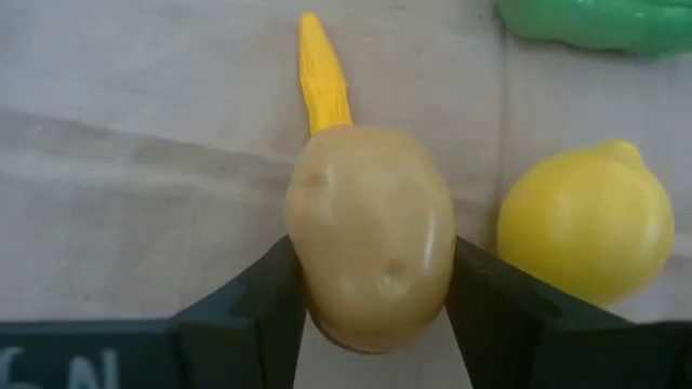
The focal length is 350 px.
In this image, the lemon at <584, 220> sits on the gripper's right.
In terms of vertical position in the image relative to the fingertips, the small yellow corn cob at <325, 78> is further up.
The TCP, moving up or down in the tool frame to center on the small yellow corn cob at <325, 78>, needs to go 5.0 cm up.
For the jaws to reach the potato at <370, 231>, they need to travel 0.4 cm left, 1.9 cm up and 2.3 cm back.
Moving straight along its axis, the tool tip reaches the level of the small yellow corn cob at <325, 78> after 3.7 cm.
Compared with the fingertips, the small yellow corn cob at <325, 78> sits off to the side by 1.7 cm left.
